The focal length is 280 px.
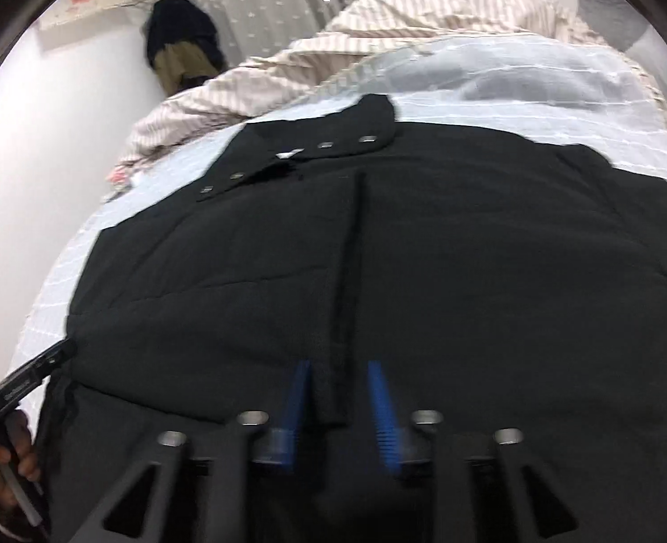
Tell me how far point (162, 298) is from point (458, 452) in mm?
202

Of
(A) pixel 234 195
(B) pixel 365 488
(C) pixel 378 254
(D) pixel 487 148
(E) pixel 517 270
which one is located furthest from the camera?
(A) pixel 234 195

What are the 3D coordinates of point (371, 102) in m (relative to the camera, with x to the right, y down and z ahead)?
(0.047, -0.219, 0.307)

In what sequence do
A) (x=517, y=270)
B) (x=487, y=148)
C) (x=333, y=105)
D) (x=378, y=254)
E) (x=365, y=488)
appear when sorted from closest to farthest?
(x=365, y=488) < (x=517, y=270) < (x=378, y=254) < (x=487, y=148) < (x=333, y=105)

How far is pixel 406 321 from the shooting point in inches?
4.62

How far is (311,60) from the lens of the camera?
448 mm

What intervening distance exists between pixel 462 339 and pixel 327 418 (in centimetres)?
6.4

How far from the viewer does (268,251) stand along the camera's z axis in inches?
6.75

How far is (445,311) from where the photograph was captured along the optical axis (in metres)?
0.11

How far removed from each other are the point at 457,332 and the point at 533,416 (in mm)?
50

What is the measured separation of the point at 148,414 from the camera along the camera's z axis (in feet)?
0.40

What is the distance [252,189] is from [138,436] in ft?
0.70

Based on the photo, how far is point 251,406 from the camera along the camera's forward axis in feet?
0.35

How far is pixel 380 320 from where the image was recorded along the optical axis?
0.12 metres

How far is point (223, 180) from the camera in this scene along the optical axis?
0.880 feet

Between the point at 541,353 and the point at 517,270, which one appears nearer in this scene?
the point at 541,353

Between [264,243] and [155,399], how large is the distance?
0.396ft

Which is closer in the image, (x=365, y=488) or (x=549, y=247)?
(x=365, y=488)

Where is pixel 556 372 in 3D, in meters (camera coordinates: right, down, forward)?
(0.090, 0.039, 0.078)

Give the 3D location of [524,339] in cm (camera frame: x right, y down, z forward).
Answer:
(8.1, 2.7, 9.4)

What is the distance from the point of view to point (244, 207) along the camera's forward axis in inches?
8.07

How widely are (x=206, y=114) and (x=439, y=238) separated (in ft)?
2.28

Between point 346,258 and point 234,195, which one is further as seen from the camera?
point 234,195
